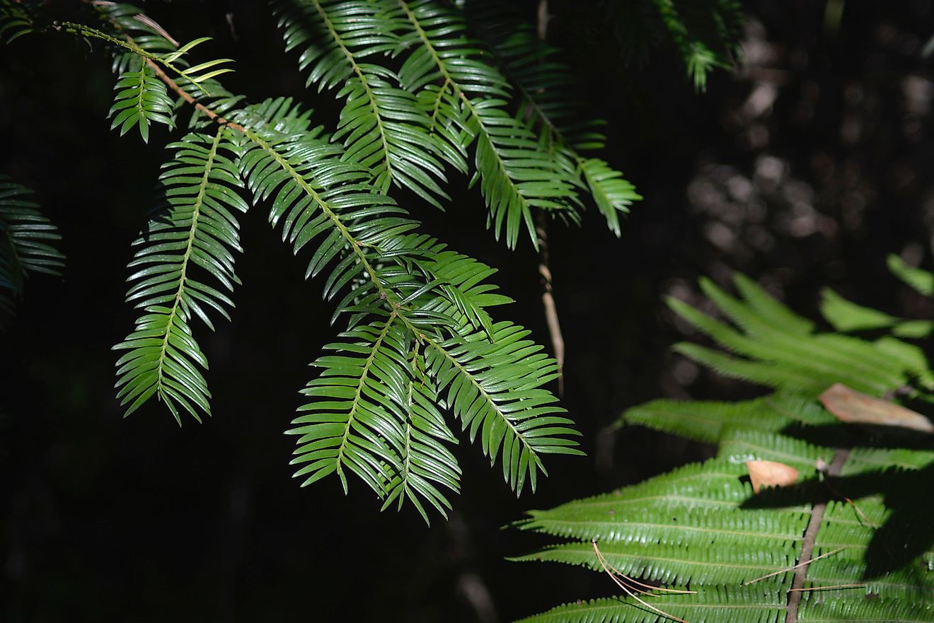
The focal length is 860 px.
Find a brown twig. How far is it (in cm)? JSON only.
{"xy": [550, 300], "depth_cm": 56.1}
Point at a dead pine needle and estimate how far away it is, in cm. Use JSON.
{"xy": [796, 566], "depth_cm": 50.7}
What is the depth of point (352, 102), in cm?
48.8
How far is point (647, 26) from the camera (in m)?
0.57
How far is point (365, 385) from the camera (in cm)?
41.1
